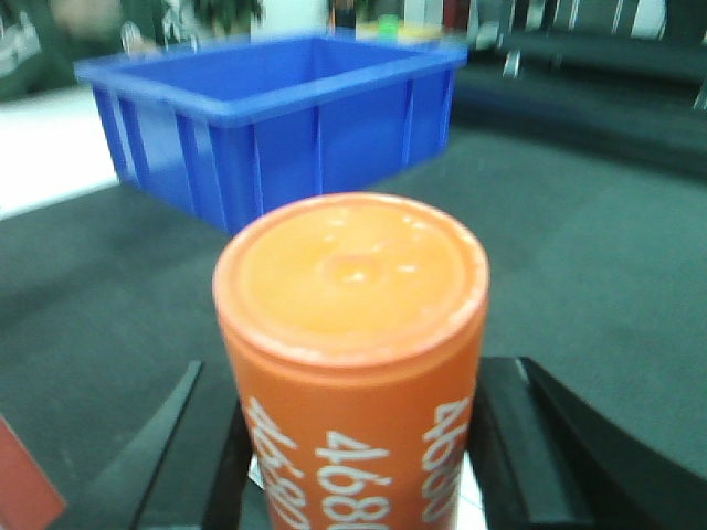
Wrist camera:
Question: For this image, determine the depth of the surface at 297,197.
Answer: 733mm

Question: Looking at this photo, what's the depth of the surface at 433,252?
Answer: 92mm

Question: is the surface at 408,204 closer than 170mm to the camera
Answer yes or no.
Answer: yes

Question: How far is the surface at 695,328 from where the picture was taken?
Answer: 540mm

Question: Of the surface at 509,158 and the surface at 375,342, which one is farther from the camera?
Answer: the surface at 509,158

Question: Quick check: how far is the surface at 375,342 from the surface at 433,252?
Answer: 24mm

